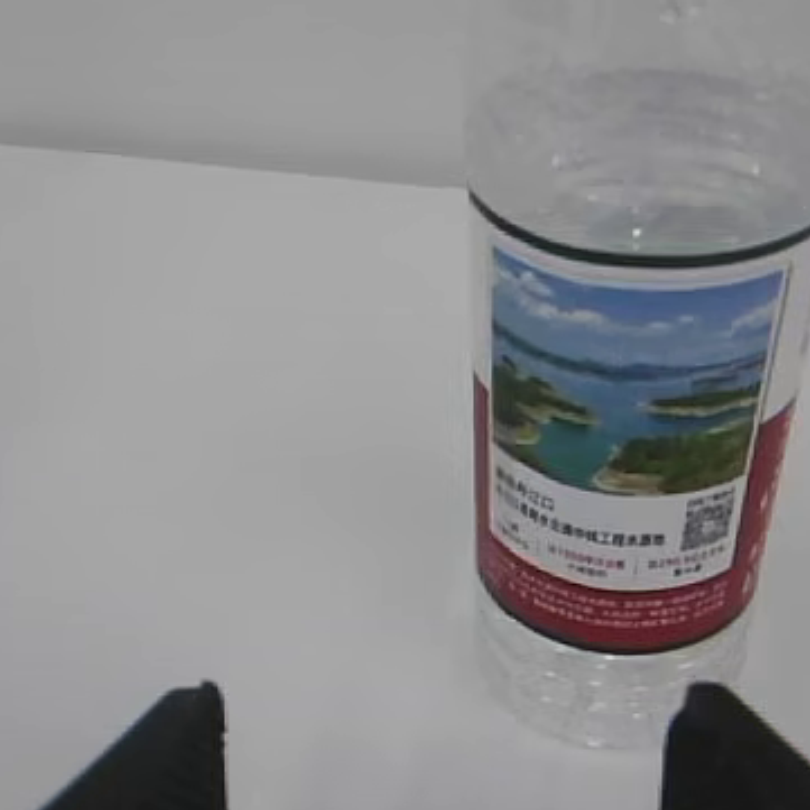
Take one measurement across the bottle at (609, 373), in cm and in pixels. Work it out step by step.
Real size ≈ 5.7 cm
Edge pixels: (474, 373), (799, 373)
Size in the image = 799 - 474 = 325 px
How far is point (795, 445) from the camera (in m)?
0.330
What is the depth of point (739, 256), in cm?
16.7
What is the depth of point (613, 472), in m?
0.192
